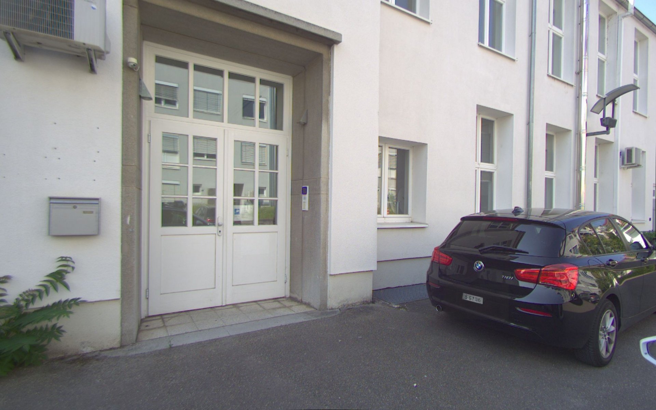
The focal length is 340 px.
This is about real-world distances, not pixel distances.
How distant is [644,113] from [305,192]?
14.3m

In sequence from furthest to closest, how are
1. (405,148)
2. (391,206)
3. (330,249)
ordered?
(391,206) → (405,148) → (330,249)

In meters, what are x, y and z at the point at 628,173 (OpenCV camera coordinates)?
(11.05, -1.22, 12.48)

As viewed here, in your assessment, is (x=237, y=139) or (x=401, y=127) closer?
(x=237, y=139)

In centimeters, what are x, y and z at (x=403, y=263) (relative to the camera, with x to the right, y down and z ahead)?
(132, 97, 605)

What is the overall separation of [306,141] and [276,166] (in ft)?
2.05

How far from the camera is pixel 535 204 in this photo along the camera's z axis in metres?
8.34

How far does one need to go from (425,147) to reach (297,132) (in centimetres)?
257

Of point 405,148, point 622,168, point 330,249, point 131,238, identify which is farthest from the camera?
point 622,168

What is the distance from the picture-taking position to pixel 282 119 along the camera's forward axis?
16.5 feet

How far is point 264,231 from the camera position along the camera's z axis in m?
4.92

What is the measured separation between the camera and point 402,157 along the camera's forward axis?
681cm

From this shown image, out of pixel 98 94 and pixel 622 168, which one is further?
pixel 622 168

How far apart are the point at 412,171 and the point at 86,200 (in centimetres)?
518

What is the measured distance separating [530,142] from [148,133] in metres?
8.21

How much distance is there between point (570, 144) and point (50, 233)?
36.9 ft

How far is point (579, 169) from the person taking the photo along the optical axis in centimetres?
909

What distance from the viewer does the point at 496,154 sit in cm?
797

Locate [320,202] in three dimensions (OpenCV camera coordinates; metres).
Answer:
(-0.13, -0.06, 4.54)

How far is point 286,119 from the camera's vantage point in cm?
508

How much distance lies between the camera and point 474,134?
764 centimetres

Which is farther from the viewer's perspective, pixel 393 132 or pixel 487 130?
pixel 487 130

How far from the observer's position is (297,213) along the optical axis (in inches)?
192
